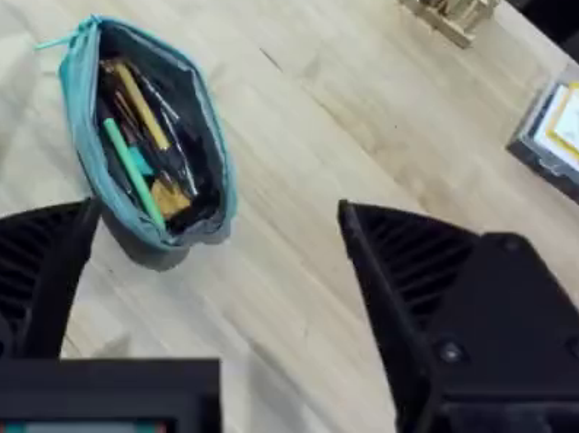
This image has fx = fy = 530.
1. Measure longest side of the bag at column 105, row 38. I need it in mm.
About 208 mm
2. In this picture, how far from the camera is the bag at column 105, row 38? I need it in mm.
About 477 mm
3. Let me know whether the bag at column 105, row 38 exceeds 50 mm in width.
Yes
